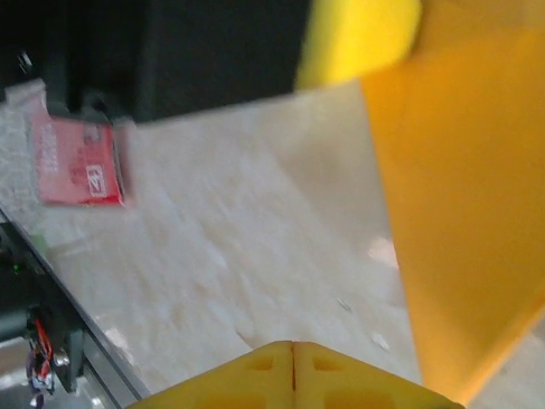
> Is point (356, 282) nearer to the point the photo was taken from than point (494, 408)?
no
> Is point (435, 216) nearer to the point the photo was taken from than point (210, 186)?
yes
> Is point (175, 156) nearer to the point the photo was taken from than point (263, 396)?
no
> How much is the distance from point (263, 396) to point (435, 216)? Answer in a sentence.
They're about 69 millimetres apart.
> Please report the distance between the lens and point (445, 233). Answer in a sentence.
I'd estimate 113 millimetres.
